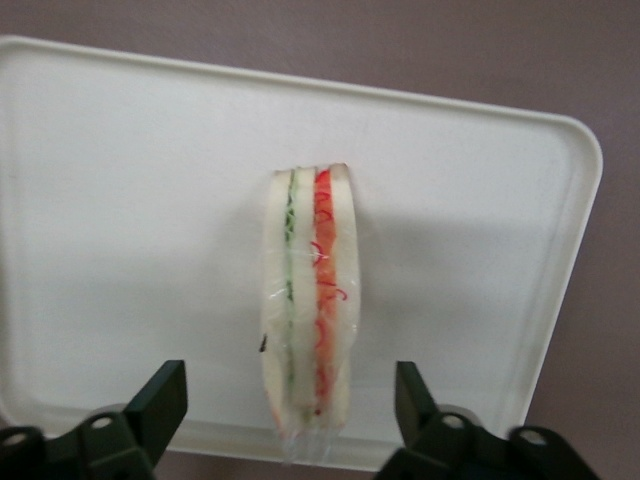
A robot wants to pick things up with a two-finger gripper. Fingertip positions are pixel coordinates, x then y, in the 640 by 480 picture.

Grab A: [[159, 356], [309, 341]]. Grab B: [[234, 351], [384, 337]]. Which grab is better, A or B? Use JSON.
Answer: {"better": "B", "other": "finger_hits_object"}

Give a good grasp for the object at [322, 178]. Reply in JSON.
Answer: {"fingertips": [[247, 313], [373, 312]]}

